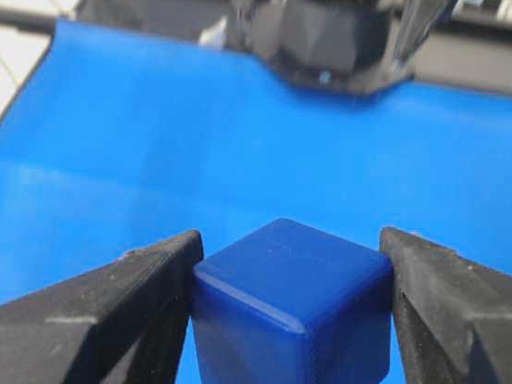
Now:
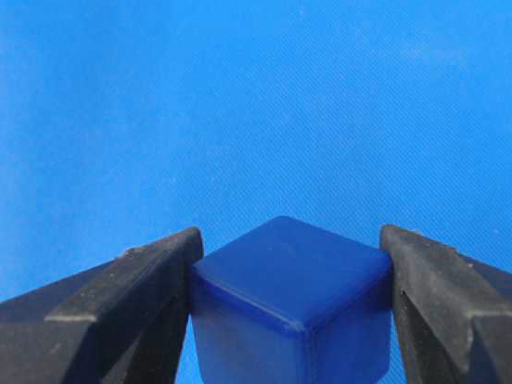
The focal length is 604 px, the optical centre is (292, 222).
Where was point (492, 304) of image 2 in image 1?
on the gripper
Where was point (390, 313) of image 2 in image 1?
on the gripper
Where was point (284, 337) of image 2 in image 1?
moved
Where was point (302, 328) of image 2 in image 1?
moved
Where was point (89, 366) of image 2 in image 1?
on the gripper
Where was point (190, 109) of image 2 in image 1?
hidden
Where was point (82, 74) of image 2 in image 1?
hidden
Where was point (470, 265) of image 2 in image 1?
on the gripper
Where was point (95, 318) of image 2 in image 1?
on the gripper
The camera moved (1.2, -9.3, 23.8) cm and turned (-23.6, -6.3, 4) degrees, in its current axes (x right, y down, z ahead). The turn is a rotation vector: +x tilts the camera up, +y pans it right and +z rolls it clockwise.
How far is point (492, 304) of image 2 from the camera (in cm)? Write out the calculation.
In image 1: it moves with the camera, so can't triangulate
Depth ≈ 9.7 cm
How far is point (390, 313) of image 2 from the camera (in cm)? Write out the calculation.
In image 1: it moves with the camera, so can't triangulate
Depth ≈ 14.2 cm
